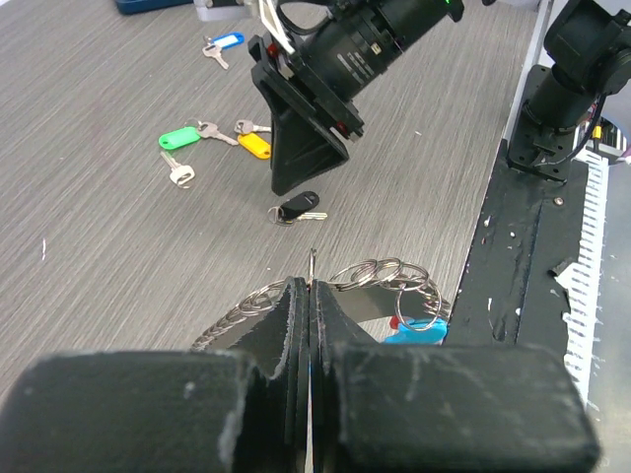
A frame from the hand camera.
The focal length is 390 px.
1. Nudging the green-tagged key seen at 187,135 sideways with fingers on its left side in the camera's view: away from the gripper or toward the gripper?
Toward the gripper.
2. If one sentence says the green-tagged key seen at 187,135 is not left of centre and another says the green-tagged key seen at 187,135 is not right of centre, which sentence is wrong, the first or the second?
The first.
